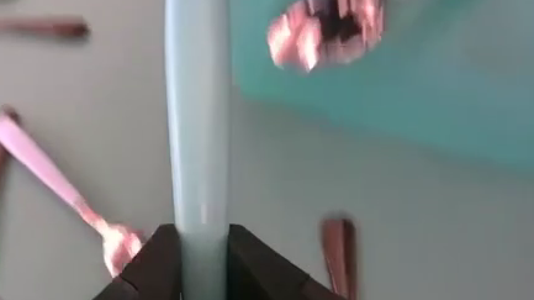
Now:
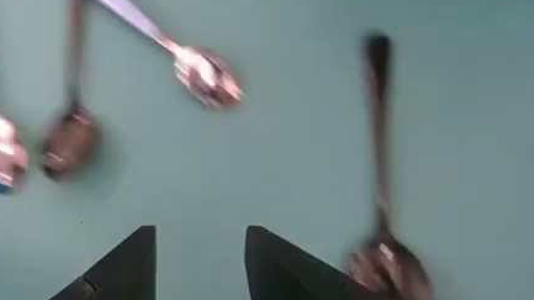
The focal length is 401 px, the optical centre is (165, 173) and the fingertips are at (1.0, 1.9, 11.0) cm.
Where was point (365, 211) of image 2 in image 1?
out of view
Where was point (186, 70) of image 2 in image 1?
[115, 254]
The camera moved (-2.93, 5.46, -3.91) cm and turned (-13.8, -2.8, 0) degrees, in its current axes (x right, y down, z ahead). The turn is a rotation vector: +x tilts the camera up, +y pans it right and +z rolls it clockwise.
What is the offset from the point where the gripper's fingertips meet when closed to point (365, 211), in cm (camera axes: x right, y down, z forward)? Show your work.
Same point in image 1: out of view, so can't triangulate
Estimated depth ≈ 21.3 cm
Right of the camera = (x - centre x) · depth / focal length = (365 - 165) · 21.3 / 401 = 10.6 cm
Down from the camera = (y - centre y) · depth / focal length = (211 - 173) · 21.3 / 401 = 2.0 cm
Offset = (right, down, depth) - fingertips = (10.6, 2.0, 21.3) - (1.0, 1.9, 11.0) = (9.6, 0.1, 10.3) cm
Between the fingers? no
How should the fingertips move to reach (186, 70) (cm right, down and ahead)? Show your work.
Same point in image 1: (115, 254)
Lens distortion: small
Corrected for the turn = (115, 254) rotated by (13.8, 2.8, 0) degrees = (136, 156)
Shift in y = 156 - 70 = 86 px
Pixels from centre = 156 - 173 = -17 px
Depth = (focal length · move down - pixels from centre · move ahead) / shift = (401 · 5.46 - (-17) · (-3.91)) / 86 = (2189.46 - 66.47) / 86 = 2122.99 / 86 = 24.7 cm
Right of the camera = (x - centre x) · depth / focal length = (186 - 165) · 24.7 / 401 = 1.3 cm
Down from the camera = (y - centre y) · depth / focal length = (70 - 173) · 24.7 / 401 = -6.3 cm
Offset = (right, down, depth) - fingertips = (1.3, -6.3, 24.7) - (1.0, 1.9, 11.0) = (0.3, -8.2, 13.7) cm
Between the fingers? no
